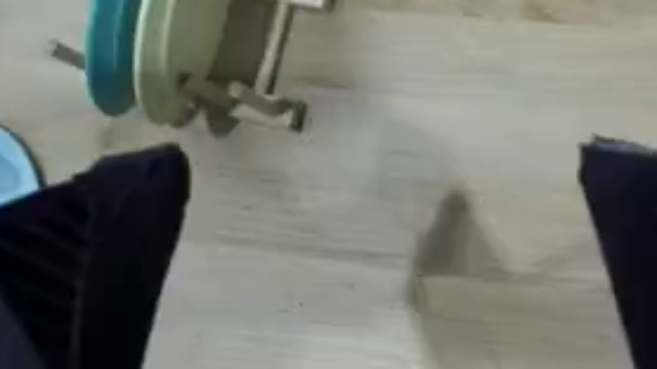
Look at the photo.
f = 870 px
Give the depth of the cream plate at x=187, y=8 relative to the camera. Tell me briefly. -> 403 mm or so.
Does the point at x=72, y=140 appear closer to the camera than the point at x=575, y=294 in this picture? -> nope
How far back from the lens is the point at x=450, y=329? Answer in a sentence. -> I'd estimate 445 mm.
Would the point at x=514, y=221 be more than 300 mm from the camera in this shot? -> yep
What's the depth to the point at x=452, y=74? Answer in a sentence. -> The point at x=452, y=74 sits about 457 mm away.
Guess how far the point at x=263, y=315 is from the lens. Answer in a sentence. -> It's roughly 469 mm from the lens.
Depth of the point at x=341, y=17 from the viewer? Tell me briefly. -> 475 mm or so.
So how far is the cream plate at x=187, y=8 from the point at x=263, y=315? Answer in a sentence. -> I get 168 mm.
